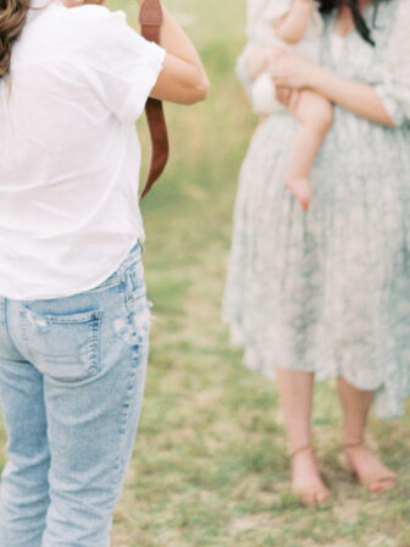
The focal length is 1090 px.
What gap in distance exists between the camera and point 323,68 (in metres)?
3.55

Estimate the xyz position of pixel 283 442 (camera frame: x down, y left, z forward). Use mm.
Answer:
(668, -312, 4439)

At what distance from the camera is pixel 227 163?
329 inches

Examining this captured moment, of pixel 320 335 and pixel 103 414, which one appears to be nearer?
pixel 103 414

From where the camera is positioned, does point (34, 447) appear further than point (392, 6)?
No

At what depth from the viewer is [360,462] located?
4.00 meters

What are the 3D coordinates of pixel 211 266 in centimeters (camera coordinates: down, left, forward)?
(-4, -4, 668)

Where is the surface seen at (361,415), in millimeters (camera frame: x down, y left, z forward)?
(502, -557, 3969)

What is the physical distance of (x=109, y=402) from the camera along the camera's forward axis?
8.03 feet

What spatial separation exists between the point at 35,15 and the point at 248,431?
105 inches

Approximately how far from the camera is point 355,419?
397 cm

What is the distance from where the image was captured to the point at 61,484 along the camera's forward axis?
8.37 ft

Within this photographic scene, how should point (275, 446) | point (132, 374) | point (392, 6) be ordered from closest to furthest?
point (132, 374) → point (392, 6) → point (275, 446)

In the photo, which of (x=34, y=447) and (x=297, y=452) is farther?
(x=297, y=452)

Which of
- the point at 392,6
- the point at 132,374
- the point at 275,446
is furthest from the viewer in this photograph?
the point at 275,446

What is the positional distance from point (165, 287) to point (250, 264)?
7.63ft

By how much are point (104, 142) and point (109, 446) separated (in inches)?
27.9

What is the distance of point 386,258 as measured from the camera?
3616 mm

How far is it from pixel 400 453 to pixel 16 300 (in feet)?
7.53

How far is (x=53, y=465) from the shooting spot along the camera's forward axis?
257 cm

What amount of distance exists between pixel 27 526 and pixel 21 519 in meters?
0.02

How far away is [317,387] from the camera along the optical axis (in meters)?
5.01

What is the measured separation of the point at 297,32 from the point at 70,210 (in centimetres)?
153
